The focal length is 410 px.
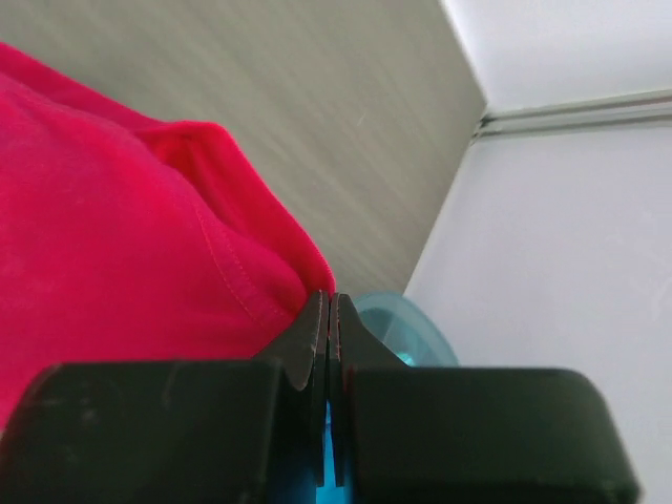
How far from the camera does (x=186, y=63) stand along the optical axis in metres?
0.278

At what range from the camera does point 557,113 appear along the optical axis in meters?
0.556

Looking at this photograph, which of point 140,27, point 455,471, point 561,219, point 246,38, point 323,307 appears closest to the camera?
point 455,471

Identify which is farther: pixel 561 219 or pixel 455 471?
pixel 561 219

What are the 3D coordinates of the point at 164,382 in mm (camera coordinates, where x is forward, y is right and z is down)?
(34, -14, 11)

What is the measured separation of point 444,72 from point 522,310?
0.296m

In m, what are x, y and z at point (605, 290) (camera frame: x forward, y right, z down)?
(0.423, 0.278, 0.040)

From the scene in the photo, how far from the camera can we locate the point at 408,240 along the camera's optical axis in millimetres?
482

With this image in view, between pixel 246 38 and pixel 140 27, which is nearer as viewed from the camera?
pixel 140 27

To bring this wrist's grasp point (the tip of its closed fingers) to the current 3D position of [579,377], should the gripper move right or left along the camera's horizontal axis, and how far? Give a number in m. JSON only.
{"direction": "right", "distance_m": 0.024}

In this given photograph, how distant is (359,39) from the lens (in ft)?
1.281

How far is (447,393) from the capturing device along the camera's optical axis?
0.109 ft

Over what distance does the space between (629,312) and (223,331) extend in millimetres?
395

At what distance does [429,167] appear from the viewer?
49.5 cm

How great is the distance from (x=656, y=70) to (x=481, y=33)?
7.96 inches

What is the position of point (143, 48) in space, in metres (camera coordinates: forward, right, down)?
(0.258, -0.123, -0.129)

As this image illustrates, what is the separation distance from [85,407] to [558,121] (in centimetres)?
63.7

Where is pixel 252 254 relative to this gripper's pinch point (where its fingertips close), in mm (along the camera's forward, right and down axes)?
(47, -38, -17)

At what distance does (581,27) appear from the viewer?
45.8 centimetres

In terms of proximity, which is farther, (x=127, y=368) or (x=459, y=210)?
(x=459, y=210)

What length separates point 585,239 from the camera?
46.2 centimetres

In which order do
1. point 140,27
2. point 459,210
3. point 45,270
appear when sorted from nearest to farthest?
point 45,270
point 140,27
point 459,210

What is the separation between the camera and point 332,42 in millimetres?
367

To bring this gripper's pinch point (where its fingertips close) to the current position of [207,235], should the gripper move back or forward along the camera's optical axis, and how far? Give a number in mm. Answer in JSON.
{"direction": "forward", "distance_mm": 56}

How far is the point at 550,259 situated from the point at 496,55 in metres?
0.274

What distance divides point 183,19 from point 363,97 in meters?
0.183

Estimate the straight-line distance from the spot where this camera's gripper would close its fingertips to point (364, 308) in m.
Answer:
0.174
